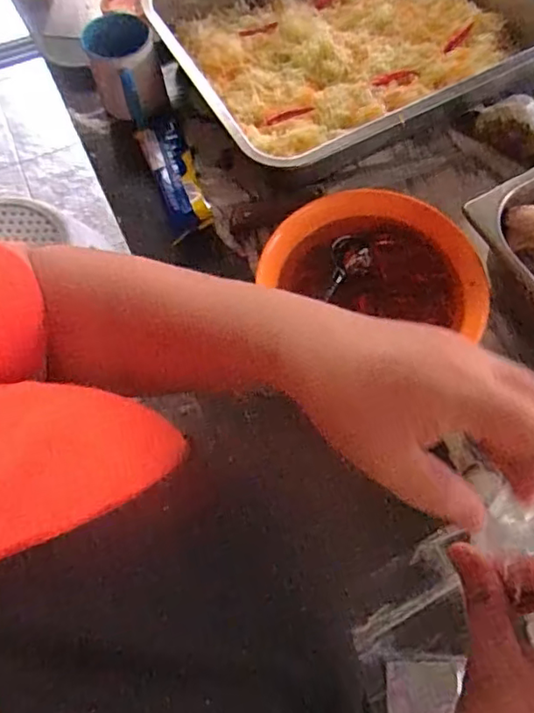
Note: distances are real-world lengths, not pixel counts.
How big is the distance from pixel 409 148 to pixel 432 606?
49.3 centimetres

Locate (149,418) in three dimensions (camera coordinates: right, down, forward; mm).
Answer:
(-57, 29, 302)

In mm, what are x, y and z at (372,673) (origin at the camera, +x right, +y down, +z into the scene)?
(88, 252, 511)

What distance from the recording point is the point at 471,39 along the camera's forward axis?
0.700 m

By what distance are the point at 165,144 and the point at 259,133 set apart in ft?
0.376

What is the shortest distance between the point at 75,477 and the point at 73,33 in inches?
31.14

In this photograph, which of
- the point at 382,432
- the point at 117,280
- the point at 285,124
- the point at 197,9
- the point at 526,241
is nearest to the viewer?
the point at 382,432

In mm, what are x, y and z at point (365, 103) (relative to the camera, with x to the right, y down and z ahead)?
(119, -306, 666)

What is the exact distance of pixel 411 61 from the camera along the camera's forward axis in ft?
2.287

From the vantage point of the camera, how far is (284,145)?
64.8 centimetres

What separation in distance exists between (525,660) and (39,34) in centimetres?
86.9

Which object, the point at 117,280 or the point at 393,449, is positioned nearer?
the point at 393,449

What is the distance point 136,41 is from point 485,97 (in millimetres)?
428

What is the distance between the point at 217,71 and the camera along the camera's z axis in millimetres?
703

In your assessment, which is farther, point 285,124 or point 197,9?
point 197,9

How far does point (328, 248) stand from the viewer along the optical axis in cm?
61.1

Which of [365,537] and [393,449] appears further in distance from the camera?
[365,537]

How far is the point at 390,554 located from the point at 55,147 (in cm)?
172.7

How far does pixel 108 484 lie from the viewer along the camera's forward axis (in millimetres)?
248

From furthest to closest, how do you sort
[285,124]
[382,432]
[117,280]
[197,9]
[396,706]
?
[197,9], [285,124], [396,706], [117,280], [382,432]

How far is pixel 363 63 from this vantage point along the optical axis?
0.689 metres

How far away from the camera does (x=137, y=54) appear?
2.099 ft

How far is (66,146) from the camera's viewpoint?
1812 mm
